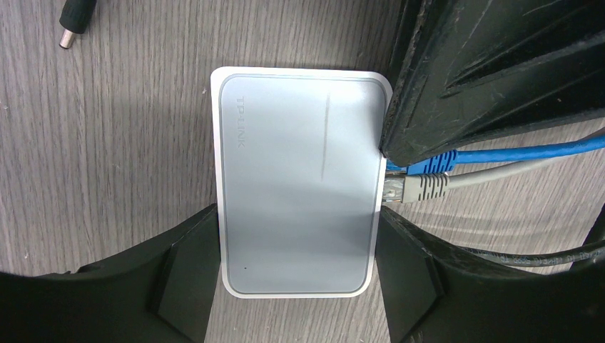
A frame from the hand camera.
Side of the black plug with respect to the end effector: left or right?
left
